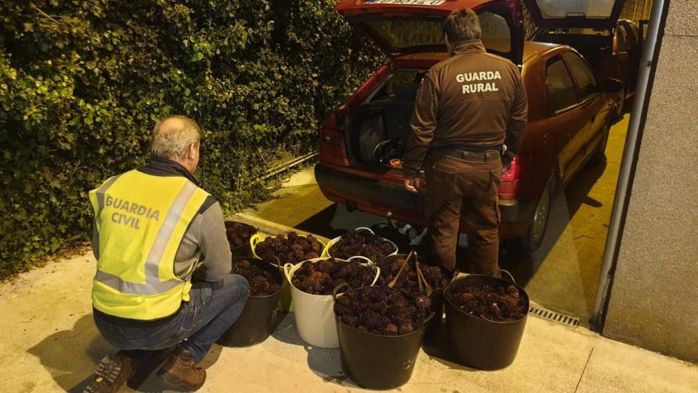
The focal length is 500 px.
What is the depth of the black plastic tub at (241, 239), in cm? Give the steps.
Edges: (236, 221), (236, 257)
True span ≈ 26.3 cm
Span in pixels = 257 − 221 = 36 px
Depth = focal length × true span ÷ span in pixels = 500 × 26.3 ÷ 36 = 365.3 cm
